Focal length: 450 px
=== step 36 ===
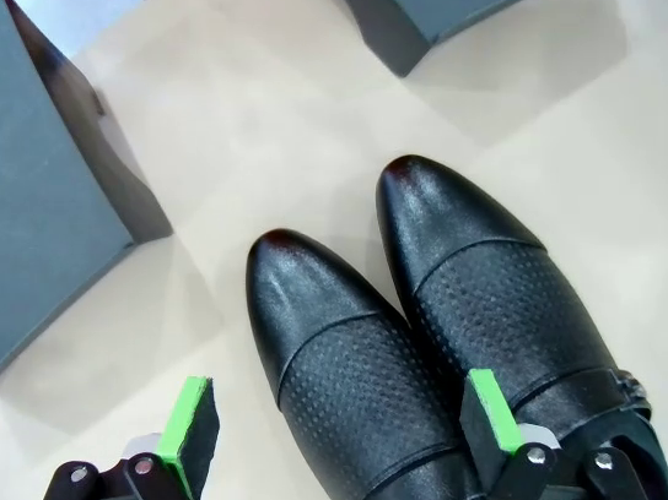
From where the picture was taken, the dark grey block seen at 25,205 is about 8.0 inches away.
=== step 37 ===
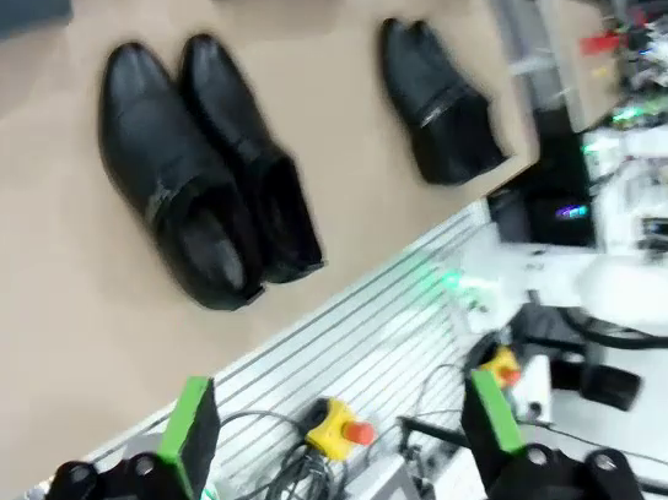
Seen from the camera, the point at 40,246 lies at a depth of 13.2 inches.
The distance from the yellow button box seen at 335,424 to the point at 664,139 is 65.7 inches.
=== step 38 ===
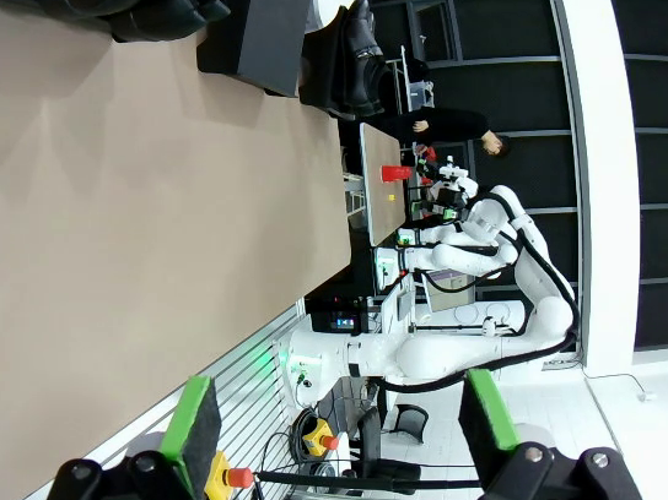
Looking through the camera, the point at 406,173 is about 96.0 inches away.
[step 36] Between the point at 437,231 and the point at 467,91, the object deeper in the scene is the point at 467,91.
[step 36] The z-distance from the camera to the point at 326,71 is 10.9 inches.
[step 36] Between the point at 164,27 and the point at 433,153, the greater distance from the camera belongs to the point at 164,27.
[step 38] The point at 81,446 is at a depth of 13.1 inches.
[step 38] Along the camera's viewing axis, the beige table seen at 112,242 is 16.0 inches out.
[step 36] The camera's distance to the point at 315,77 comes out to 10.9 inches.
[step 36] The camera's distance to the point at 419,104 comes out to 10.5 inches.
